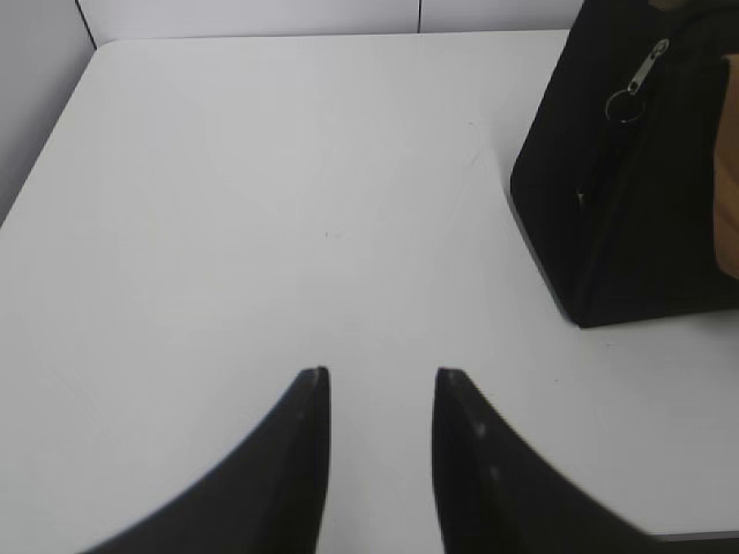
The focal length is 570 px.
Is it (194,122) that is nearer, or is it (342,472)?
(342,472)

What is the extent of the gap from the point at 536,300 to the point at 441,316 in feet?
0.230

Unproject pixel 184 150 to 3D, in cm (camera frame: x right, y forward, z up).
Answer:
(-16.7, 51.2, 9.6)

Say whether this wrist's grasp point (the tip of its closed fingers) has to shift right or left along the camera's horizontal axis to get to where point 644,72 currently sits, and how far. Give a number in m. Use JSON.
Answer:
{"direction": "right", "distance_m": 0.139}

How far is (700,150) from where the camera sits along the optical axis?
1.013 feet

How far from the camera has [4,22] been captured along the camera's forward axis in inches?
20.30

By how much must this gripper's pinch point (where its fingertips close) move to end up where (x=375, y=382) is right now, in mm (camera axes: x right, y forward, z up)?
(2, 238, -47)

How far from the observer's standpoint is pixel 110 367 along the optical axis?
0.361 metres

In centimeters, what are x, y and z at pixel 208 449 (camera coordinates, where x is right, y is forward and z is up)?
(-9.2, 32.7, -11.0)

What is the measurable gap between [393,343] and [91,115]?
381 millimetres

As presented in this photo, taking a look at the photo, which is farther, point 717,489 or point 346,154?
point 346,154

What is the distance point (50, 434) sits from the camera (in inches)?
13.04

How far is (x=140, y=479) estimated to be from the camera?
31.5cm

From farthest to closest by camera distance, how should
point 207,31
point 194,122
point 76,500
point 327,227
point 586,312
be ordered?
point 207,31, point 194,122, point 327,227, point 586,312, point 76,500

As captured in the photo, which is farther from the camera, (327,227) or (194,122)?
(194,122)

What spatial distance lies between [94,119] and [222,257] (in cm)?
23.4

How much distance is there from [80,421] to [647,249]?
360 mm

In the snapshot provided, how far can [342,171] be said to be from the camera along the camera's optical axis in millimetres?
495

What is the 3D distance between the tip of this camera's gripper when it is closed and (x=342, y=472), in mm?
218

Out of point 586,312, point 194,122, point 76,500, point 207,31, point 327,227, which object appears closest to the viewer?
point 76,500

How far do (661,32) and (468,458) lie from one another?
27.5 cm

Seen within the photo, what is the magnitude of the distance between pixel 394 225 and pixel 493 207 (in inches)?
3.34

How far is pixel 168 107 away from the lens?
1.833 ft

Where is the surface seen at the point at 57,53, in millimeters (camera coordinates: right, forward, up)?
(-324, 593, 211)

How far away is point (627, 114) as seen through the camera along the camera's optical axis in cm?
30.9

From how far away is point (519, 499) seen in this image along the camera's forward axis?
0.237 feet

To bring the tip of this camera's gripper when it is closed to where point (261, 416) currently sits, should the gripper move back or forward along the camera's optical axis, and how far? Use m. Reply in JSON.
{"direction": "forward", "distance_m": 0.222}
